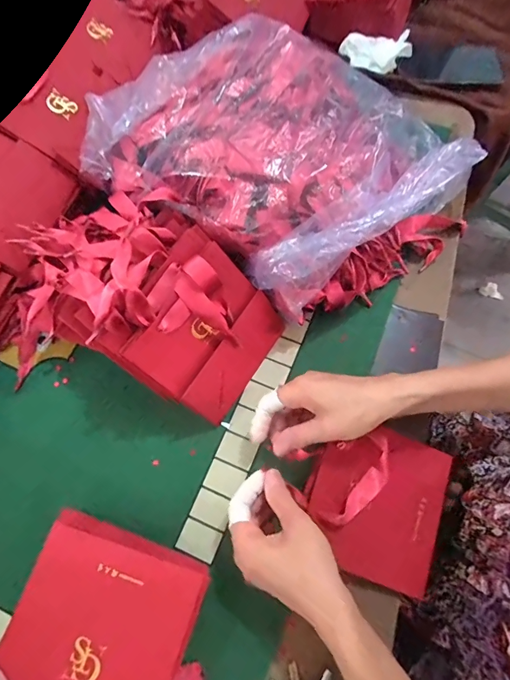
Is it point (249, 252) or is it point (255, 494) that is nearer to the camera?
point (255, 494)

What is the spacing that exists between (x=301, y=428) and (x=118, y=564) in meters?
0.199

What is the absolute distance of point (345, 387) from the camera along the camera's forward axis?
1.117 feet

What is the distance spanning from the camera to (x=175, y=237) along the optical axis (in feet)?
1.299

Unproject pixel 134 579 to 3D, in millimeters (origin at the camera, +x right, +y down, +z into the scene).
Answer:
(-105, 208, 335)

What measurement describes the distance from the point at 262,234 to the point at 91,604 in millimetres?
374

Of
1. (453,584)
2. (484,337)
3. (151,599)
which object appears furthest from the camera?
(484,337)

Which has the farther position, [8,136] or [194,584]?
[8,136]

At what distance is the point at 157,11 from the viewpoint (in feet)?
1.819

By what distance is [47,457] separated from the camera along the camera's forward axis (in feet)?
1.384

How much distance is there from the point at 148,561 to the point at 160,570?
1.3 cm

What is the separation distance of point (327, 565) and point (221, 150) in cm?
38.7

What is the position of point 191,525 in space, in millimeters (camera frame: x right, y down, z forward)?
(-64, 188, 390)

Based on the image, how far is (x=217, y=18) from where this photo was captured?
1.716 ft

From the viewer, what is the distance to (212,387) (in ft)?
1.315

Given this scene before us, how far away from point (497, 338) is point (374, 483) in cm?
73.5

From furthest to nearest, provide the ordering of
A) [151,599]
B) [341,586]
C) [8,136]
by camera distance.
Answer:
[8,136]
[151,599]
[341,586]

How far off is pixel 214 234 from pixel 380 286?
8.40 inches

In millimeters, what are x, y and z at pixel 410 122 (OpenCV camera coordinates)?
(200, -281, 497)

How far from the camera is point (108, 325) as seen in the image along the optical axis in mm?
336

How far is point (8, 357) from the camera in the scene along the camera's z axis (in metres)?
0.449

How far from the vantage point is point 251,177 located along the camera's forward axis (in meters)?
0.383

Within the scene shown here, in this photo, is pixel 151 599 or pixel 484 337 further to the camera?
pixel 484 337
